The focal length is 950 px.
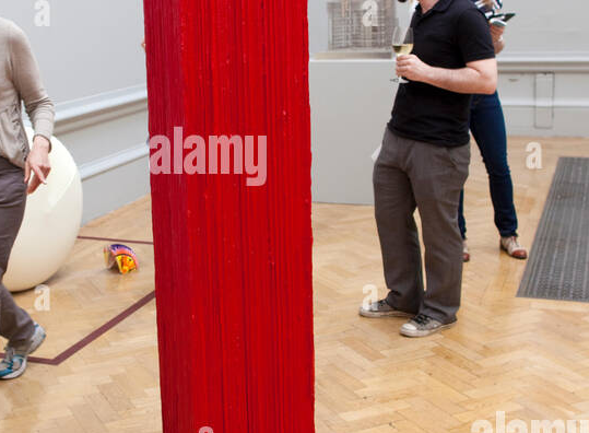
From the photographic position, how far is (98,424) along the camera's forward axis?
3432 millimetres

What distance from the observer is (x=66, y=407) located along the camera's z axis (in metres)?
3.57

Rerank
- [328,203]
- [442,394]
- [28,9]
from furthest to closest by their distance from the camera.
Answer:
[328,203] > [28,9] > [442,394]

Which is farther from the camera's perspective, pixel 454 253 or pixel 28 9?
pixel 28 9

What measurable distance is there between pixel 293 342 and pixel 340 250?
3142 millimetres

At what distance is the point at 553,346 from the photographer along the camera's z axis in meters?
4.18

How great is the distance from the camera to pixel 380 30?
9634 mm

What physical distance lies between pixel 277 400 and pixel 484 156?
3299 millimetres

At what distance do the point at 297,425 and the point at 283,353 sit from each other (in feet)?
0.68

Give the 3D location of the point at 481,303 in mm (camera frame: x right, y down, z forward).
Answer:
(905, 424, 4749)

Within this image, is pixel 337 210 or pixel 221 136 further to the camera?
pixel 337 210

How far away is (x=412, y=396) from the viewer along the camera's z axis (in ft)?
12.0

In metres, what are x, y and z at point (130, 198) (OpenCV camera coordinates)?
(-1.29, -0.14, 7.37)

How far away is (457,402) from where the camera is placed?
3.61 meters

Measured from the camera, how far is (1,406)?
3.59 m

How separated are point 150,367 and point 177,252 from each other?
4.99 feet

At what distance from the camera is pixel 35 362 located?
4021 mm

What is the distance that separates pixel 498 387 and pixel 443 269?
744mm

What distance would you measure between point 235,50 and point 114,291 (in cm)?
289

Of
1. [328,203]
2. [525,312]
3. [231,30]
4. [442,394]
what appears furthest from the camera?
[328,203]

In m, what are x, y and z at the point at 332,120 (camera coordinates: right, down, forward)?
(0.26, -0.68, 6.80)

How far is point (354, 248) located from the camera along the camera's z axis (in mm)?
5715

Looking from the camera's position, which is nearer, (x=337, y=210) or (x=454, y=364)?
(x=454, y=364)
